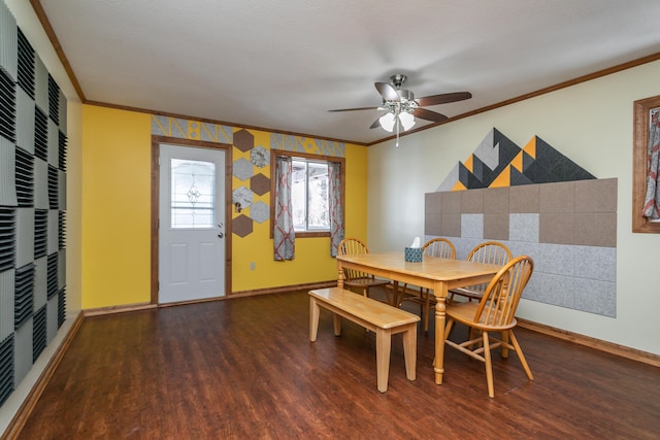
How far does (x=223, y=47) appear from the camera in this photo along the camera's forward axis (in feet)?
8.24

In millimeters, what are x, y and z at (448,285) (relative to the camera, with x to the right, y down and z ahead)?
(805, 450, 2227)

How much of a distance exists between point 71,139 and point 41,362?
6.76 ft

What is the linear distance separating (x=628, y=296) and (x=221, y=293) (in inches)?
171

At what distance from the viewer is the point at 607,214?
2.81m

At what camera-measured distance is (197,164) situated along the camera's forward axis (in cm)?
430

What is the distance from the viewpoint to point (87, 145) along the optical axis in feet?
12.0

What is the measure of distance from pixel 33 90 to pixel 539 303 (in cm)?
451

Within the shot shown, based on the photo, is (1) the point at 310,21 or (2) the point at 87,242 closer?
(1) the point at 310,21

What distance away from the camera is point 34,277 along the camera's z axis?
84.0 inches

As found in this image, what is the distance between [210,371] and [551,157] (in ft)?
11.8

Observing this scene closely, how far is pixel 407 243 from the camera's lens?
486cm

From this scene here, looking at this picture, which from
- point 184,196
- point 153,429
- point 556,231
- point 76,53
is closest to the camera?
point 153,429

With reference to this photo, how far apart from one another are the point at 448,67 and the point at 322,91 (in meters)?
1.23

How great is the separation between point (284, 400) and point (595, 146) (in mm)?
3308

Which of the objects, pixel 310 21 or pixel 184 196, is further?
pixel 184 196

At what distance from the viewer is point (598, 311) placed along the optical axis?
9.39 feet

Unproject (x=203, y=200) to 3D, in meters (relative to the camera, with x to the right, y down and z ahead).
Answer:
(-1.68, -0.26, 4.34)

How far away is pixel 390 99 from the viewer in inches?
104

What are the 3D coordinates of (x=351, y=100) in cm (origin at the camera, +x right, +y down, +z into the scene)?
(23, -133, 362)

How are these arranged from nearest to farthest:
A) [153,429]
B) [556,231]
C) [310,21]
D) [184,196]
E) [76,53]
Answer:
1. [153,429]
2. [310,21]
3. [76,53]
4. [556,231]
5. [184,196]

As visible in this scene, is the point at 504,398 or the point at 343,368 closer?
the point at 504,398

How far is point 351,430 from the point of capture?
1739mm
